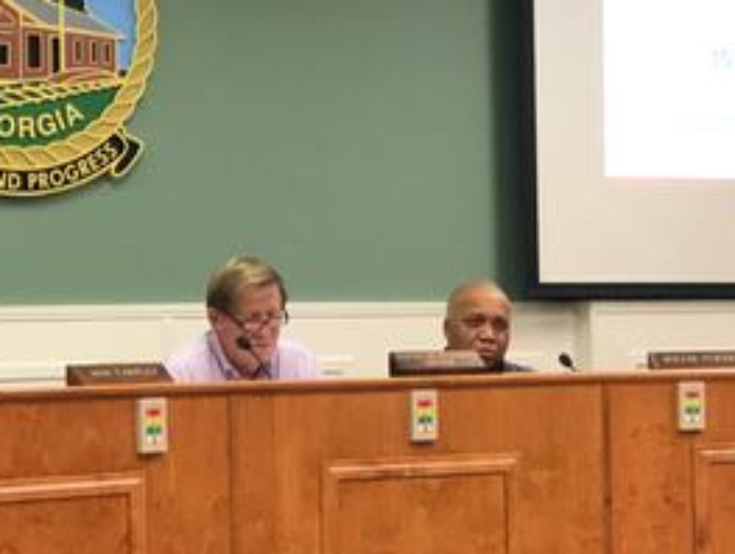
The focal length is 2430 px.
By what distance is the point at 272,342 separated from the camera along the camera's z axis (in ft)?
20.6

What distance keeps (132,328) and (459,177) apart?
1.37 m

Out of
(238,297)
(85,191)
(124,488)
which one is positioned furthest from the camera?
(85,191)

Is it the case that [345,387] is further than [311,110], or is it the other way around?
[311,110]

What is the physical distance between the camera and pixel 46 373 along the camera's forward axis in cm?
761

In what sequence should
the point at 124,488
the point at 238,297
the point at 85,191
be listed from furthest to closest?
the point at 85,191, the point at 238,297, the point at 124,488

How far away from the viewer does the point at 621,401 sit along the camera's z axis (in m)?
5.53

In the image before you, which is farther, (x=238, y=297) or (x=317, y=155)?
(x=317, y=155)

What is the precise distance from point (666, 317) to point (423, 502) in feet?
11.5

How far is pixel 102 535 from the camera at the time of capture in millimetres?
4935

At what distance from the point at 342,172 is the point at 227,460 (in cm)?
323

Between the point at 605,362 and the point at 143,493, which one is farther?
the point at 605,362

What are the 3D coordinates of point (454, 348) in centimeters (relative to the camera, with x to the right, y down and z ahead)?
(25, 21, 702)

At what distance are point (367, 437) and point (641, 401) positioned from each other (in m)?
0.70

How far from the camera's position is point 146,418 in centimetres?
502

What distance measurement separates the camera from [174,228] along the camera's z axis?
7.90 meters

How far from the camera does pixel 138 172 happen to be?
7853 millimetres

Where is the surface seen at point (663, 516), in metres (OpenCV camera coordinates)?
(0.67, 0.54, 5.52)

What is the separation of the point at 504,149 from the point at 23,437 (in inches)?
155

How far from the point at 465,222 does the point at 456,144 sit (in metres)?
0.27

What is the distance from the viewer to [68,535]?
16.1 ft

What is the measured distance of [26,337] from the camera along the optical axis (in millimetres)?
7588

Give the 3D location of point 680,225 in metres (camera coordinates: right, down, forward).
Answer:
(1.12, -0.18, 8.67)
